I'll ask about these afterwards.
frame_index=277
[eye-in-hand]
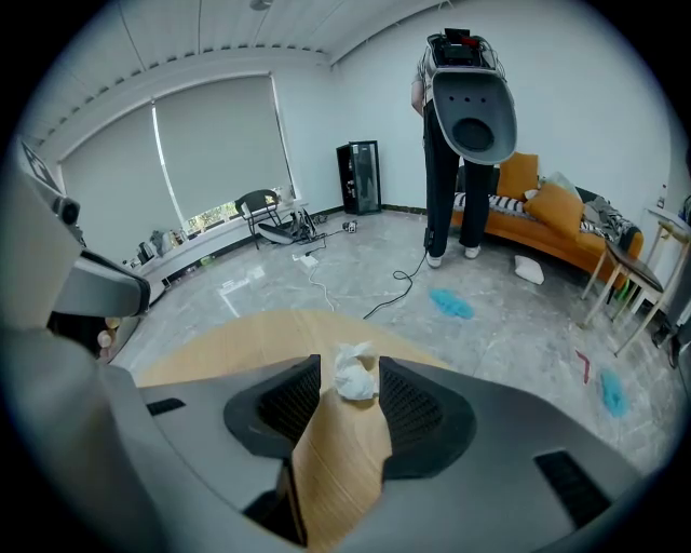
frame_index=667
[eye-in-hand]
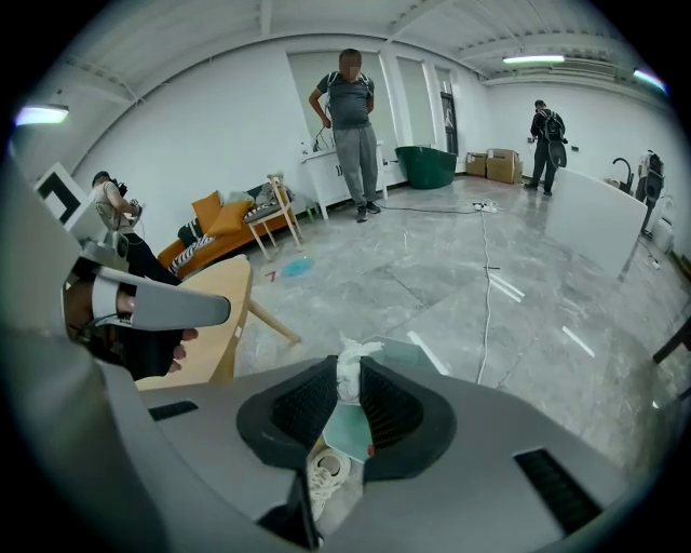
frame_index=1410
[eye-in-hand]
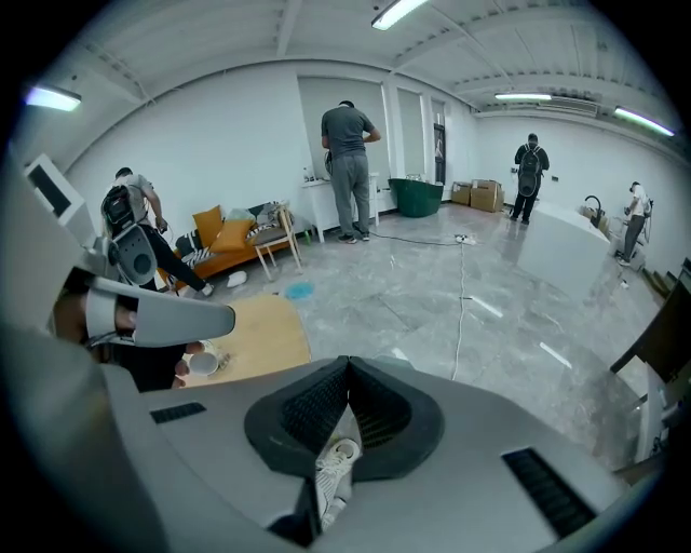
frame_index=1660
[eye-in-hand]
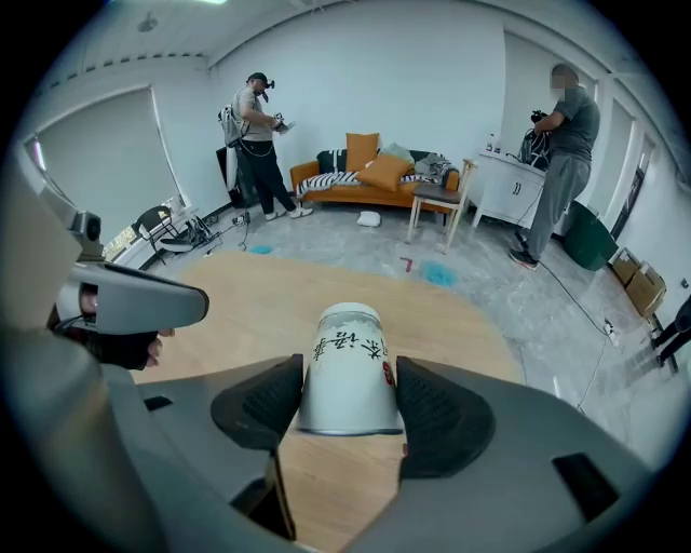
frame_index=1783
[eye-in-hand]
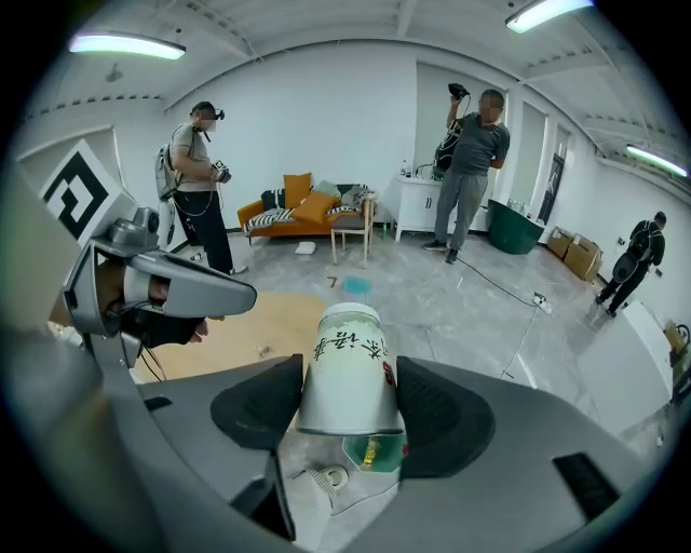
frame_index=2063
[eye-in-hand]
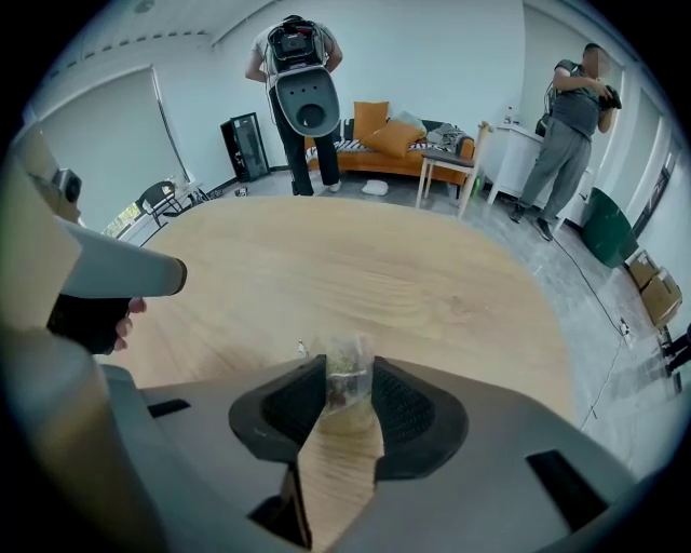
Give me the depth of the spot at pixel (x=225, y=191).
The z-distance from the camera to the spot at pixel (x=225, y=191) is 2.096 m.
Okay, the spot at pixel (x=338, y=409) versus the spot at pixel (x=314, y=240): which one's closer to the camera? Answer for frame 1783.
The nearer to the camera, of the spot at pixel (x=338, y=409) and the spot at pixel (x=314, y=240), is the spot at pixel (x=338, y=409).
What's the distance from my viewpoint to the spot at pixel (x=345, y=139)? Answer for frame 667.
As far as I can tell, the spot at pixel (x=345, y=139) is 1.238 m from the camera.
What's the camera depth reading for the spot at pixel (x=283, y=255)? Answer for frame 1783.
The camera is separated from the spot at pixel (x=283, y=255) by 1.821 m.
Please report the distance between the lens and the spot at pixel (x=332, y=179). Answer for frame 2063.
Relative to the camera, the spot at pixel (x=332, y=179) sits at a depth of 1.300 m.
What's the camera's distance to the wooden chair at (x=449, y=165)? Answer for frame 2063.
Looking through the camera, the wooden chair at (x=449, y=165) is about 0.742 m away.
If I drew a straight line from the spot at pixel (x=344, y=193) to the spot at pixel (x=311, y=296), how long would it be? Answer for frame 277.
The spot at pixel (x=344, y=193) and the spot at pixel (x=311, y=296) are 2.123 m apart.
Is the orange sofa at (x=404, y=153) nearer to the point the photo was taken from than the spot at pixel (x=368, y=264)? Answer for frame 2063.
no
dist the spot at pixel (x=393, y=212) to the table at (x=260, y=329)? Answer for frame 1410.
Measured point to point, the spot at pixel (x=393, y=212) and the table at (x=260, y=329) are 3.192 m apart.
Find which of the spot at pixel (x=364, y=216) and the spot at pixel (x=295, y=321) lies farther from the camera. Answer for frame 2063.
Out of the spot at pixel (x=364, y=216) and the spot at pixel (x=295, y=321), the one further from the camera is the spot at pixel (x=364, y=216).
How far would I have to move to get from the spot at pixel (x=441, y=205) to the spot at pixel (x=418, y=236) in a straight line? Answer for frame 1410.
The Euclidean distance from the spot at pixel (x=441, y=205) to the spot at pixel (x=418, y=236) measures 2.203 m.
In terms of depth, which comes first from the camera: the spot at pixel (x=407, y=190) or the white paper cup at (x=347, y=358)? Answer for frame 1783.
Between the spot at pixel (x=407, y=190) and the white paper cup at (x=347, y=358), the lens is nearest to the white paper cup at (x=347, y=358).
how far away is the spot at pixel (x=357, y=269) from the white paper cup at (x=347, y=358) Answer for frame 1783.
distance from the white paper cup at (x=347, y=358) to the spot at pixel (x=357, y=269) is roughly 1.478 m
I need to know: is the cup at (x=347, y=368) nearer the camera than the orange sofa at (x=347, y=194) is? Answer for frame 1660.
yes
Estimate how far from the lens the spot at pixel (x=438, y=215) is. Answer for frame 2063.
From the lens, the spot at pixel (x=438, y=215) is about 0.233 m away.
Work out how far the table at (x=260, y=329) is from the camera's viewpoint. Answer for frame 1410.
The camera depth at the table at (x=260, y=329) is 0.419 m.
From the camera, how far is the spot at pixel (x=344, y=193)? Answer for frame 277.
The z-distance from the camera to the spot at pixel (x=344, y=193) is 2.448 m.
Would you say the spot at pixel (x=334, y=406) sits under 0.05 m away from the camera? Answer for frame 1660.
no
